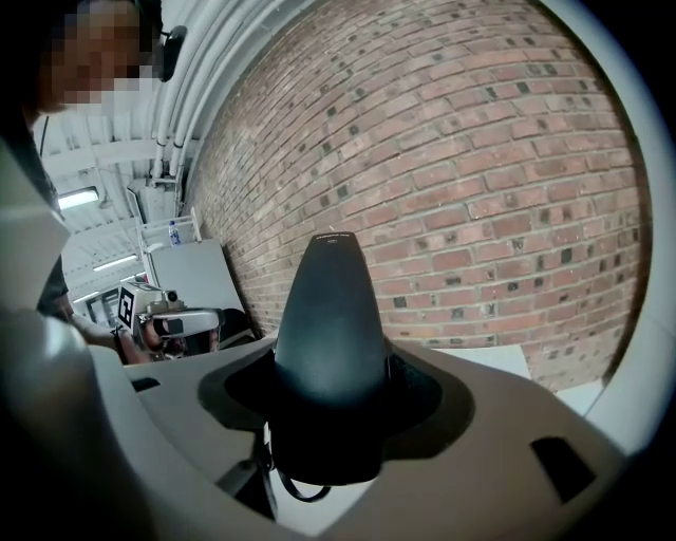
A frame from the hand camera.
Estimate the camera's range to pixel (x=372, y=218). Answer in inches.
19.1
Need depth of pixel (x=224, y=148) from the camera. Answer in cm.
85.1
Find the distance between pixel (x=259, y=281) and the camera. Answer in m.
0.983
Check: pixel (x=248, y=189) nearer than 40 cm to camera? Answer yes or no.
no
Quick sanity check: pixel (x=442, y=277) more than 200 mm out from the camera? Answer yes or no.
yes
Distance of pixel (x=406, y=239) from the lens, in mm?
451
